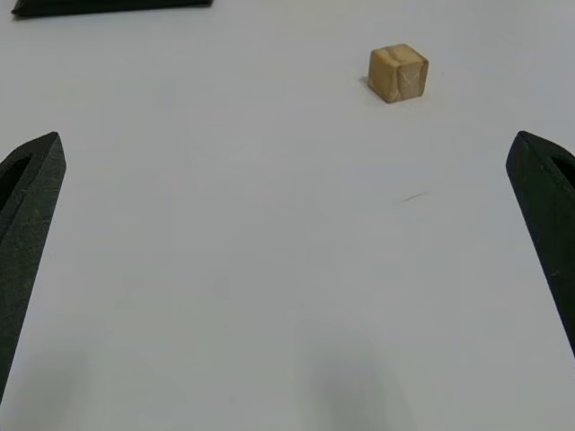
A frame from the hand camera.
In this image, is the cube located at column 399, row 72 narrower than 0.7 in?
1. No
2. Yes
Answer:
1
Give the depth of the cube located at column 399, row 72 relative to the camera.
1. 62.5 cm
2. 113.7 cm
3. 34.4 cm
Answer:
3
